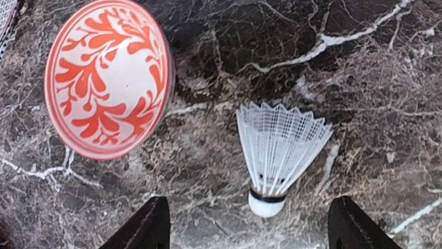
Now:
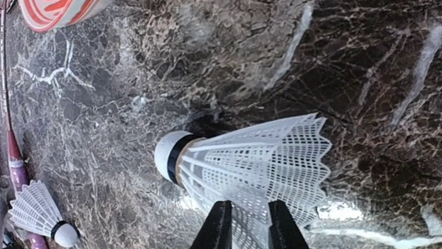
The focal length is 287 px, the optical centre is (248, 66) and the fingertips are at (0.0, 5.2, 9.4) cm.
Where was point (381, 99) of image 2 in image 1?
[307, 184]
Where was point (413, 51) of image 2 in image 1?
[322, 159]
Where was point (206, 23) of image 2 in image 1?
[201, 147]
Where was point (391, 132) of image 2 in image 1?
[315, 199]
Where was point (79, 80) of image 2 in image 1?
[83, 179]
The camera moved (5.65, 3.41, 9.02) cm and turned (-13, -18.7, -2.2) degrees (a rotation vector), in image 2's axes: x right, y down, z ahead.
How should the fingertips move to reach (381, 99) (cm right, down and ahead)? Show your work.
In image 1: (307, 184)
Lens distortion: too large to triangulate
Depth by eye ~ 10.2 cm
Right of the camera ~ 5.1 cm
Down from the camera ~ 1.3 cm
Offset = (right, down, depth) - fingertips = (5.1, 1.3, 10.2) - (0.0, 5.2, 9.4) = (5.1, -3.9, 0.8) cm
Is that point where the fingertips would close? no
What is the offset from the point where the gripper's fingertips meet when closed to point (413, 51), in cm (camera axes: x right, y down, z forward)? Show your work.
In image 1: (322, 159)
Lens distortion: too large to triangulate
Depth by eye ~ 9.6 cm
Right of the camera ~ 6.2 cm
Down from the camera ~ -0.6 cm
Offset = (right, down, depth) - fingertips = (6.2, -0.6, 9.6) - (0.0, 5.2, 9.4) = (6.2, -5.8, 0.2) cm
Is that point where the fingertips would close? no
